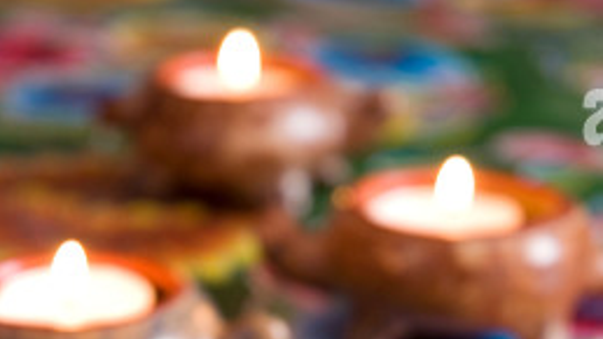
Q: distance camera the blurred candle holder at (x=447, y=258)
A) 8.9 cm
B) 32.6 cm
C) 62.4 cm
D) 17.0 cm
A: C
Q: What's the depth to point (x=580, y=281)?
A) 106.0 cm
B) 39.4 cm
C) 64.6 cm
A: C
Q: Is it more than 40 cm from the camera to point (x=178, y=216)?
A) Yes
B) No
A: A
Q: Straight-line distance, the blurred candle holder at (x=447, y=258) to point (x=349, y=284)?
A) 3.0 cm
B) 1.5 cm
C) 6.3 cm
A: A
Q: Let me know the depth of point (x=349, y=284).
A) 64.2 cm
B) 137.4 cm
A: A
